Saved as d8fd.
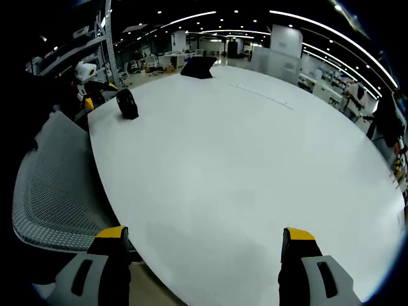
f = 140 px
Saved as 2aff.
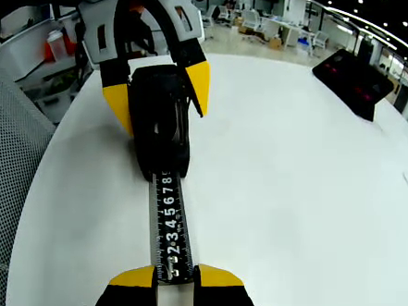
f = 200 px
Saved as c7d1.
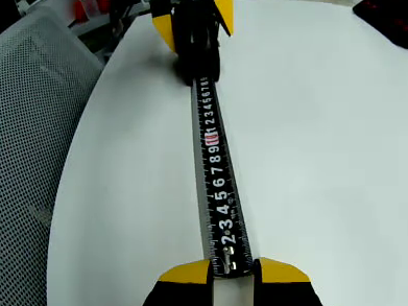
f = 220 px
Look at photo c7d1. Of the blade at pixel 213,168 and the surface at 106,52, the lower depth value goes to the blade at pixel 213,168.
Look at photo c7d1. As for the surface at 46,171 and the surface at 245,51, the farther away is the surface at 245,51.
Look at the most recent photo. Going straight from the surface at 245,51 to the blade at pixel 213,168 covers 182 mm.
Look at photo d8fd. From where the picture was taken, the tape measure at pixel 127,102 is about 322 mm away.
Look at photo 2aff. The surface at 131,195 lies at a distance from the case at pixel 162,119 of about 71 mm.
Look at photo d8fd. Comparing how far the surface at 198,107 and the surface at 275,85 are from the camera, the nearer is the surface at 198,107.
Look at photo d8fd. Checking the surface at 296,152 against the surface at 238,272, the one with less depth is the surface at 238,272.
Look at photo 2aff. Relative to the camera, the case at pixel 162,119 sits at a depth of 149 mm.
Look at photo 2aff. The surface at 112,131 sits 220 mm from the camera.
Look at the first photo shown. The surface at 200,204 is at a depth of 185 mm.
